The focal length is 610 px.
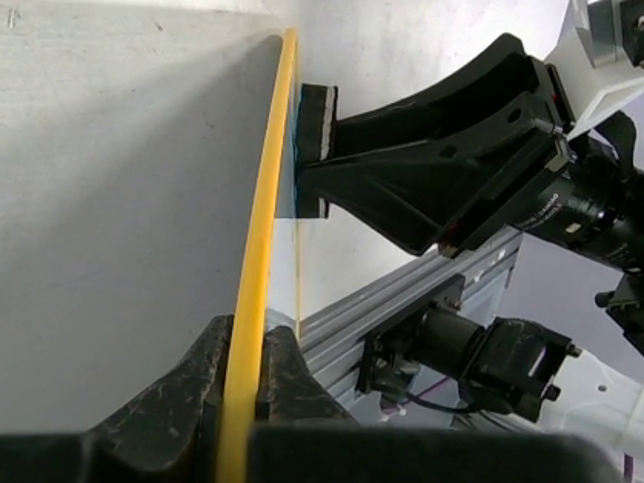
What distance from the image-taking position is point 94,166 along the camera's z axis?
25.3 centimetres

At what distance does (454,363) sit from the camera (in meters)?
0.59

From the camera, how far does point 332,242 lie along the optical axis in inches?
17.50

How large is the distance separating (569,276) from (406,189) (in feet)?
1.96

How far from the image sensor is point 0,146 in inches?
8.49

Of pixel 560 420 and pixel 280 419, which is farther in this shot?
pixel 560 420

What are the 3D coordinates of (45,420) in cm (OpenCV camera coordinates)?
(-13.2, 8.5, 27.4)

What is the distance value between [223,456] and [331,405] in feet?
0.06

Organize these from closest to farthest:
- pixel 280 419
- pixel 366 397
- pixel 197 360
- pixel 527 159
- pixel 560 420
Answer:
pixel 280 419 → pixel 197 360 → pixel 527 159 → pixel 560 420 → pixel 366 397

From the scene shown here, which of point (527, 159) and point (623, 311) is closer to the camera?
point (527, 159)

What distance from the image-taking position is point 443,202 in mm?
318

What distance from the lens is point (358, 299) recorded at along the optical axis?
51.6 centimetres

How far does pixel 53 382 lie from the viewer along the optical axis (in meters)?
0.27

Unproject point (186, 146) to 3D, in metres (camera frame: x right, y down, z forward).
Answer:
(-0.066, -0.046, 0.294)

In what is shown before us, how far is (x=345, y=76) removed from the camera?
0.39 metres

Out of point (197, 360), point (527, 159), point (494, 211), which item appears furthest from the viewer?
point (494, 211)

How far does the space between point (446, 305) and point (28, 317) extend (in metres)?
0.50

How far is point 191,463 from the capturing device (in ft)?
0.23

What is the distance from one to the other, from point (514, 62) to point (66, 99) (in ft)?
0.70

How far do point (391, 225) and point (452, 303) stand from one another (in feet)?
1.27

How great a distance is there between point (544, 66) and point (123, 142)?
208 millimetres

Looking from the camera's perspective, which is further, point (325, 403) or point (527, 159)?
point (527, 159)

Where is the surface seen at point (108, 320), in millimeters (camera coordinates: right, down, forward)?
(-105, 39, 287)
